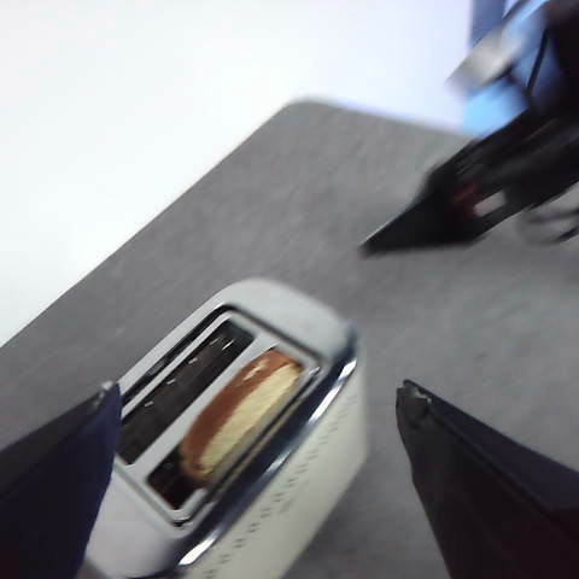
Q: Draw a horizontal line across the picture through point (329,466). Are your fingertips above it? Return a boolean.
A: True
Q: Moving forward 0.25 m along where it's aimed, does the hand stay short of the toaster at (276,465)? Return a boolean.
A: False
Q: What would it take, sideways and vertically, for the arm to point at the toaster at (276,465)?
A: 0.012 m right and 0.174 m down
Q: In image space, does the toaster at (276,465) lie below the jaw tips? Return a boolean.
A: True
